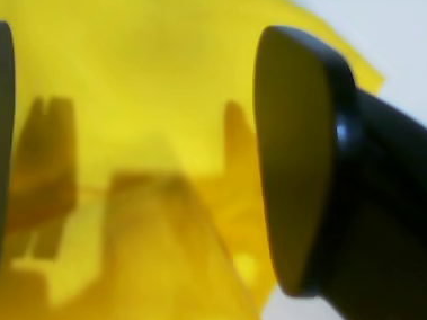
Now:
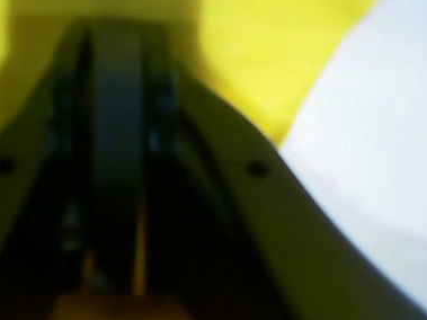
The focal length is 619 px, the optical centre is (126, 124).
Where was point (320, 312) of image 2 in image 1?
on the gripper
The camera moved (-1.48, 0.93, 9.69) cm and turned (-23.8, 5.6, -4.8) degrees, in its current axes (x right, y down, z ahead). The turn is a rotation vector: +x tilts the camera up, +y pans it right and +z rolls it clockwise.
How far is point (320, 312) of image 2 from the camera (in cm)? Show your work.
Same point in image 1: it moves with the camera, so can't triangulate
Depth ≈ 6.0 cm
